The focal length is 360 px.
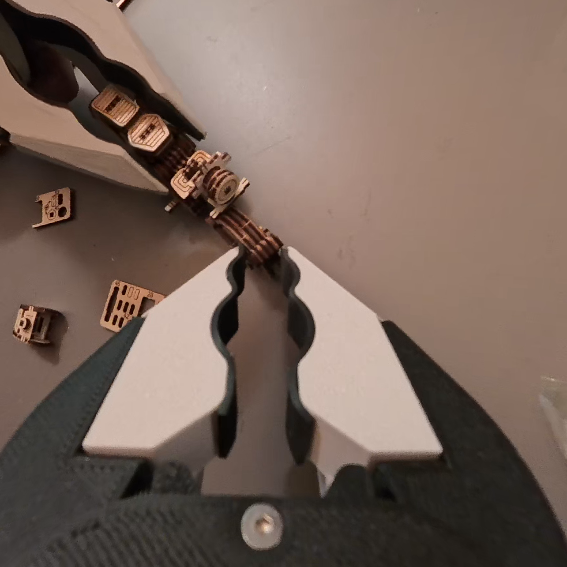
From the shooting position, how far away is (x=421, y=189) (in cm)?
17.0

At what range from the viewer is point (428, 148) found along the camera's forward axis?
6.76 inches

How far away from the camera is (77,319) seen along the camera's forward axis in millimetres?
210

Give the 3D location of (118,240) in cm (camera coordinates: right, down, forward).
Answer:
(-10.1, -2.6, 21.0)

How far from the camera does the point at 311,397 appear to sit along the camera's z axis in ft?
0.24

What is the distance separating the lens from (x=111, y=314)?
200 mm

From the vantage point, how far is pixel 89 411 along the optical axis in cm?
6.8

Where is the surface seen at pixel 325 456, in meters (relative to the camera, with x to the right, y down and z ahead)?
(0.008, 0.035, 0.073)

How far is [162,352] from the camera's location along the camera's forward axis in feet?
0.27

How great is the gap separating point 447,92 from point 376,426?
16.8 cm

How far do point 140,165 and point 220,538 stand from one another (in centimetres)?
16.5

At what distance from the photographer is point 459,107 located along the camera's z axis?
0.17 meters

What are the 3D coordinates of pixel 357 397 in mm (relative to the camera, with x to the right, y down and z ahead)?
(15, 24, 74)

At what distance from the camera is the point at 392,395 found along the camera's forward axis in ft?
0.25
